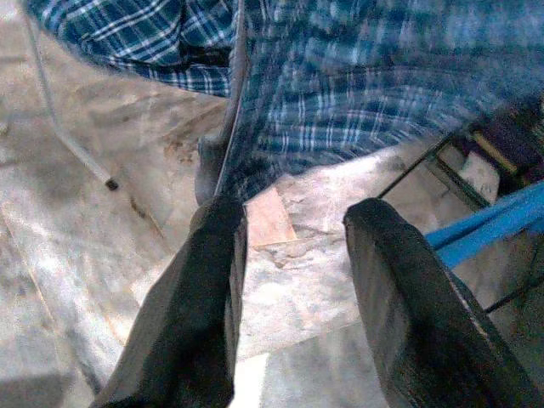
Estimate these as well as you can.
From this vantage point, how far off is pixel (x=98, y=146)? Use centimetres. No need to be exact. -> 101 cm.
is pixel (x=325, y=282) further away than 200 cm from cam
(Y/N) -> N.
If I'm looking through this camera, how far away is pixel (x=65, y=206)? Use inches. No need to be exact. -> 34 in.
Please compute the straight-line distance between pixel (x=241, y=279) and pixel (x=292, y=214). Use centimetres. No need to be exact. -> 112 cm.
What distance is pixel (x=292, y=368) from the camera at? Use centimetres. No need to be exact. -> 87 cm.
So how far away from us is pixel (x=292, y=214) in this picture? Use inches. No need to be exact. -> 47 in.
